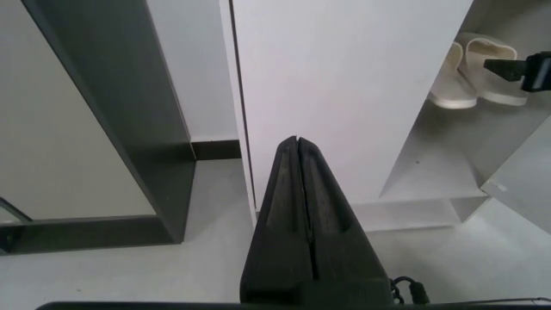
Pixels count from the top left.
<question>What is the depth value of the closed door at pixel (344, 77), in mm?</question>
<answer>371 mm</answer>
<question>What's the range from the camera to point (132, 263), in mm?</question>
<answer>645 mm</answer>
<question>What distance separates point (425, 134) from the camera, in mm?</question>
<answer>688 mm</answer>
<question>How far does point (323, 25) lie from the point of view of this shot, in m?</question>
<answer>0.318 m</answer>
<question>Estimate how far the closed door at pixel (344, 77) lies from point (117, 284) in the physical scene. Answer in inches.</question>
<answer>25.1 in</answer>
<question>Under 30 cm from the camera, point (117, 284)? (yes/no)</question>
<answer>No</answer>
